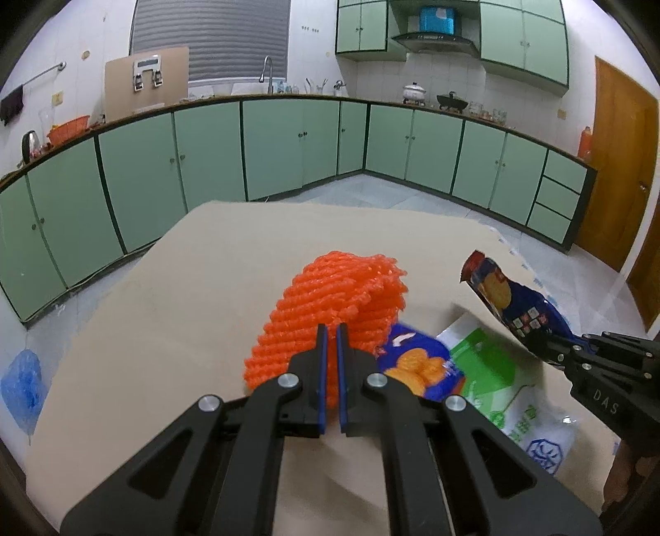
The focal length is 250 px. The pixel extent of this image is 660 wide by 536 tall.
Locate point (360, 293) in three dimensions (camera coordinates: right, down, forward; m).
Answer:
(0.015, 0.012, 0.138)

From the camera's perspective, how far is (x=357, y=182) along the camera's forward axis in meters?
2.27

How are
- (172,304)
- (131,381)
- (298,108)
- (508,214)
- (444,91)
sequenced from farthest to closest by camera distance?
(444,91) > (508,214) > (298,108) > (172,304) > (131,381)

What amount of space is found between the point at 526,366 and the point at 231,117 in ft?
5.41

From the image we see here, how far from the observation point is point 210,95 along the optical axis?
112.6 centimetres

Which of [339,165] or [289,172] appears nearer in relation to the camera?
[289,172]

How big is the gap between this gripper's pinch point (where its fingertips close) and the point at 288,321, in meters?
0.03

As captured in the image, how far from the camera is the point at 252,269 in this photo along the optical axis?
28.1cm

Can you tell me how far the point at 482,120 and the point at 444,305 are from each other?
2.09m

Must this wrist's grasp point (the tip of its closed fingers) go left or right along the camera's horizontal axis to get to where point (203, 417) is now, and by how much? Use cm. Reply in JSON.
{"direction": "left", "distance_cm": 3.8}

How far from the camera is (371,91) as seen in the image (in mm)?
2463

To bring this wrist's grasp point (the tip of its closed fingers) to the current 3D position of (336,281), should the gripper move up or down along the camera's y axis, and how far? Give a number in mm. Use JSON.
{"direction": "up", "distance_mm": 28}

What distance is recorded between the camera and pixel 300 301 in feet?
0.48

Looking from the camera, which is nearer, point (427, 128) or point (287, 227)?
point (287, 227)

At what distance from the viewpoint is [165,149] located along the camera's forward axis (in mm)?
1021

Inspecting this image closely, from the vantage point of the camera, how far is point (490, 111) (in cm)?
153.4

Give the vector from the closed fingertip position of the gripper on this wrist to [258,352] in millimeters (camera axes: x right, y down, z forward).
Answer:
(-46, 16, 16)

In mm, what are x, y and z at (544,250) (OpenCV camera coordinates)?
(1642, -162, 1467)

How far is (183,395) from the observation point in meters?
0.15

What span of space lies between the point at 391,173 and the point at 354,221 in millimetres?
2183

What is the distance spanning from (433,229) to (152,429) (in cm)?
42.1

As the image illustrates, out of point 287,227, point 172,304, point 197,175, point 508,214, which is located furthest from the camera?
point 508,214

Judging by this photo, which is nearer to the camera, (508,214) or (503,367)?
(503,367)

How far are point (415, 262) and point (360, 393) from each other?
9.62 inches

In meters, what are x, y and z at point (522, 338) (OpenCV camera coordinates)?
(0.153, 0.055, 0.158)

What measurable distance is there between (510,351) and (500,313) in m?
0.04

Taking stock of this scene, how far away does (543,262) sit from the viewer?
1324 millimetres
